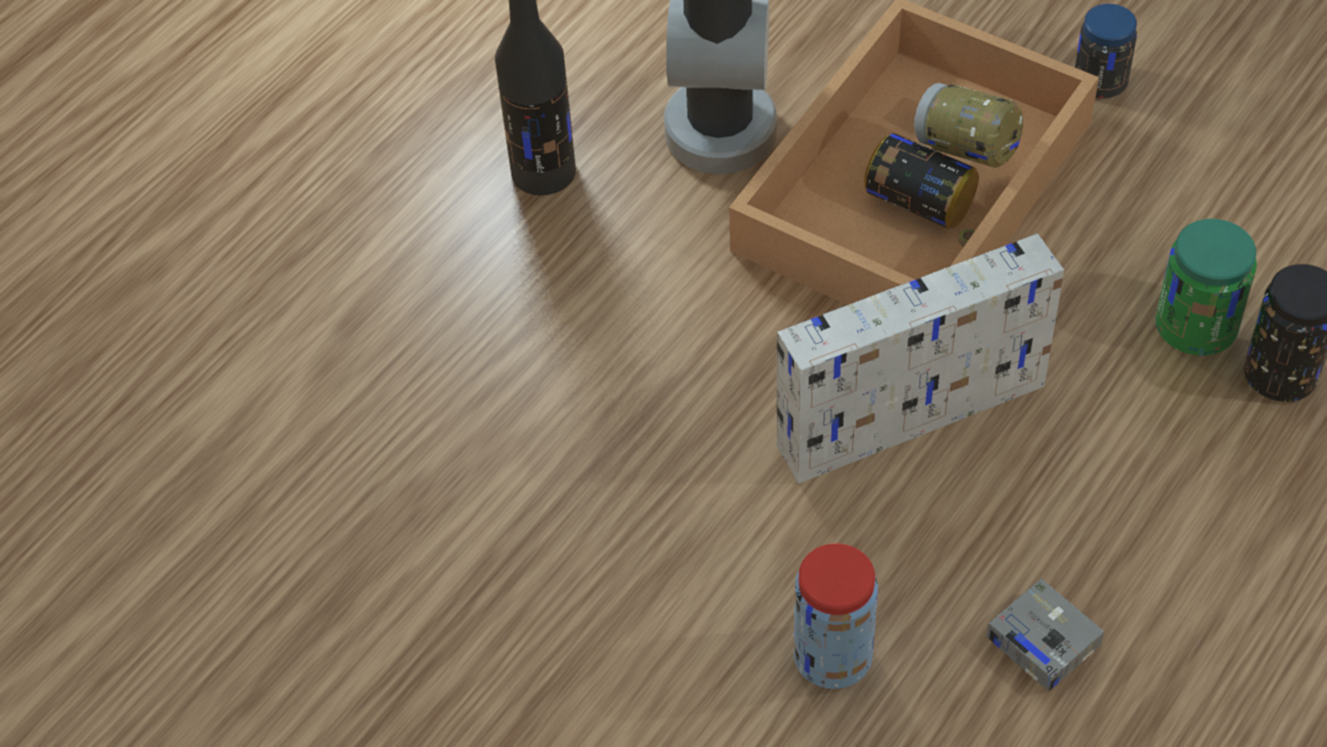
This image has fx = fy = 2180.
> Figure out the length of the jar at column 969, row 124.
close to 0.12 m
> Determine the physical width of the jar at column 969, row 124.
0.07 m wide.
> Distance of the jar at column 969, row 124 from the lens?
Roughly 2.38 m from the viewpoint.
